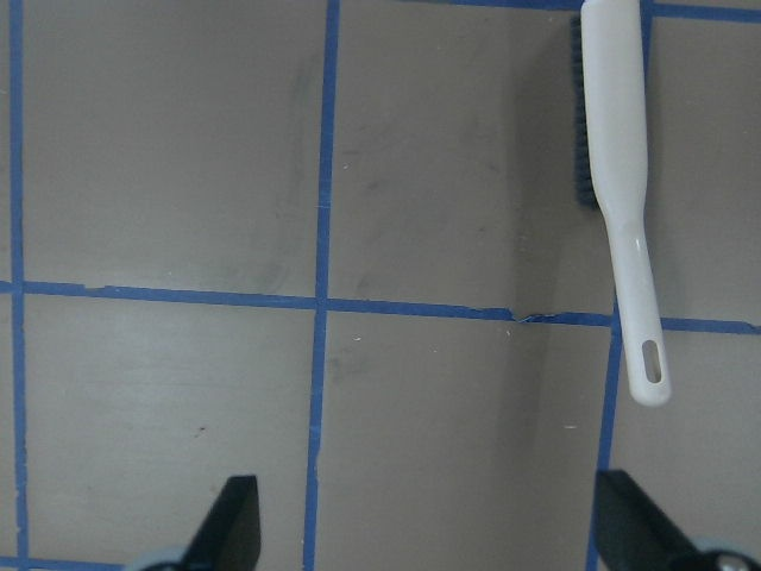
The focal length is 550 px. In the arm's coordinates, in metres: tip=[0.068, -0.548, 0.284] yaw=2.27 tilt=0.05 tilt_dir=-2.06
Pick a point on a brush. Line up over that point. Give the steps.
Brush: pixel (618, 179)
Spot straight below the gripper: (406, 341)
Error right in the picture ≈ 0.146 m
Error up in the picture ≈ 0.119 m
Picture right, in the arm's axes = (cos(yaw), sin(yaw)) = (cos(2.27), sin(2.27)) = (-0.644, 0.765)
Picture up, in the arm's axes = (-sin(yaw), cos(yaw)) = (-0.765, -0.644)
Move = error right × picture right + error up × picture up = 0.146 × (-0.644, 0.765) + 0.119 × (-0.765, -0.644) = (-0.185, 0.035) m
Goal = tip + move = (0.068, -0.548) + (-0.185, 0.035) = (-0.117, -0.513) m
Length of the move = √((-0.185)² + 0.035²) = 0.188 m
Lined up already (within 0.02 m)? 0.188 ≥ 0.02, so no
